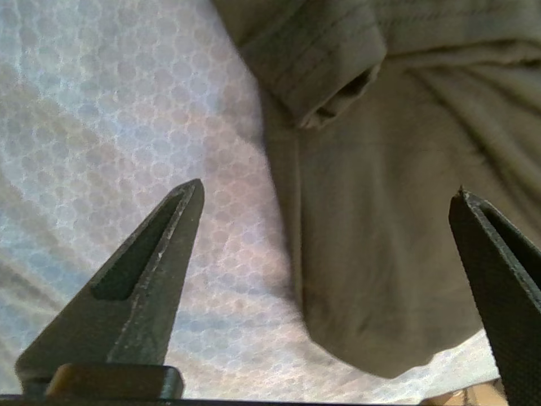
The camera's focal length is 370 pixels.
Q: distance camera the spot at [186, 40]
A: 14 cm
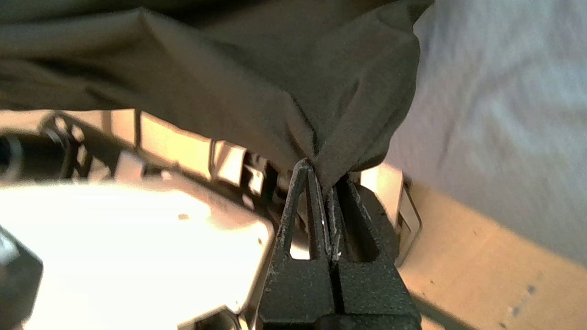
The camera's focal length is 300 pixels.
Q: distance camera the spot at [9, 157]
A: 43 cm
